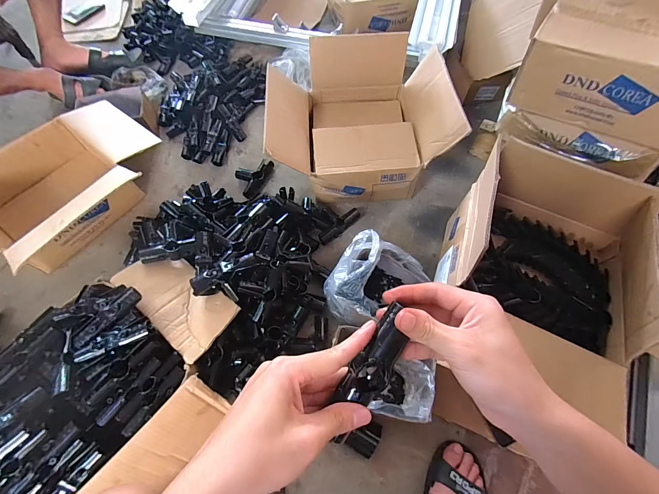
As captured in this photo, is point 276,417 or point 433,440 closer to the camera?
point 276,417

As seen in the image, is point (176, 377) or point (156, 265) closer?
point (176, 377)

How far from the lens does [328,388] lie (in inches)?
11.47

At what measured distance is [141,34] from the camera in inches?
47.69

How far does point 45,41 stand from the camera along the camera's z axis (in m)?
1.080

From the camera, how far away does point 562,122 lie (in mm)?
695

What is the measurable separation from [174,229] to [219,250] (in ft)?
0.428

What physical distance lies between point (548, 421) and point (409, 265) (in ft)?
1.841

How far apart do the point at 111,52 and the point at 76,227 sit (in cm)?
73.1

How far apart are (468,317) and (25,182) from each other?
1167 millimetres

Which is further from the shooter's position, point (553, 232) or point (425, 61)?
point (425, 61)

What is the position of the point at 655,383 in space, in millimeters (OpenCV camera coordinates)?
(655, 276, 650)

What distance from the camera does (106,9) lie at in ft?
4.570

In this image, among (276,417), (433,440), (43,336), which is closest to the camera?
(276,417)

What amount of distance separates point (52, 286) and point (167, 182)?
1.296ft

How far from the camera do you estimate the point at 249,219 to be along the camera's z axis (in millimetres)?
754

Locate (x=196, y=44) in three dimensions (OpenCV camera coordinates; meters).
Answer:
(-0.503, -0.766, 1.223)

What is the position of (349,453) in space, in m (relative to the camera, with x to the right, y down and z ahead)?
(0.041, 0.415, 0.648)

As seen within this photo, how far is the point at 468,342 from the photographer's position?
0.814 ft

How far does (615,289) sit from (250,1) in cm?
158.7

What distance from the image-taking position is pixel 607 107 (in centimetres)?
62.8

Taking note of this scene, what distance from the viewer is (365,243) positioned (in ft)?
2.418

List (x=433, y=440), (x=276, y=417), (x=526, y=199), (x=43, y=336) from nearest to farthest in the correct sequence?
(x=276, y=417), (x=43, y=336), (x=433, y=440), (x=526, y=199)
